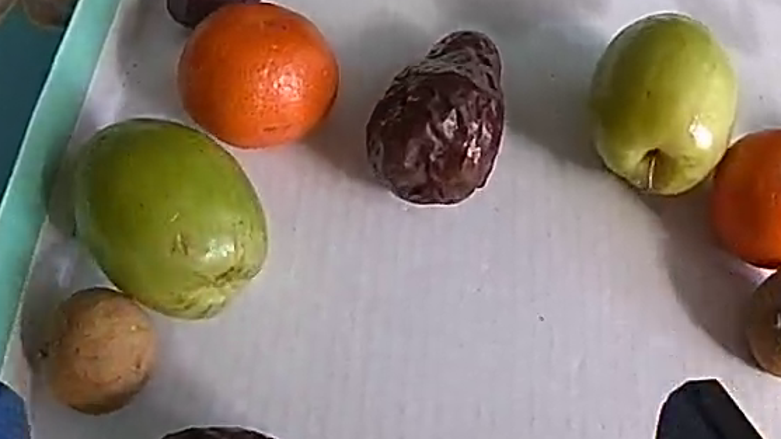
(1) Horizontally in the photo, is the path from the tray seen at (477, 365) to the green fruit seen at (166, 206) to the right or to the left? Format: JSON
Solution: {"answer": "left"}
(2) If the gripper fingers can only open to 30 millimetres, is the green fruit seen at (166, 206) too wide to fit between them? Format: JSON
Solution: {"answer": true}
